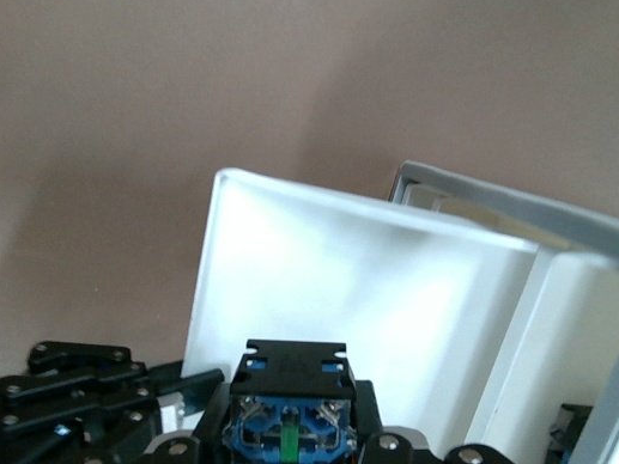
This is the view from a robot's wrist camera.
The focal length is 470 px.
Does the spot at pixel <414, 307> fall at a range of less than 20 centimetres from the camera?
No

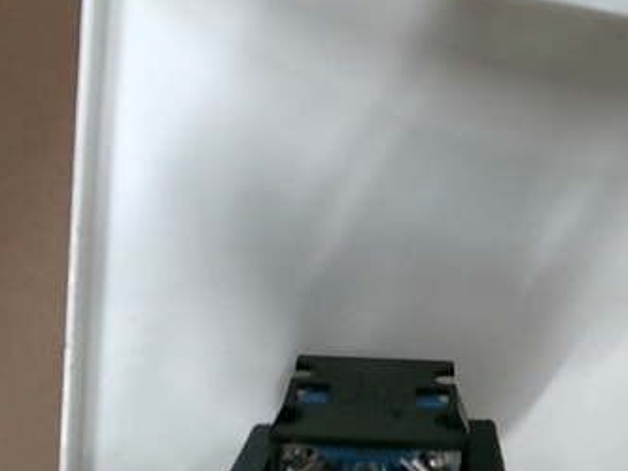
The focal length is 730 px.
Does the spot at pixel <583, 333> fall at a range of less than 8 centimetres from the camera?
No

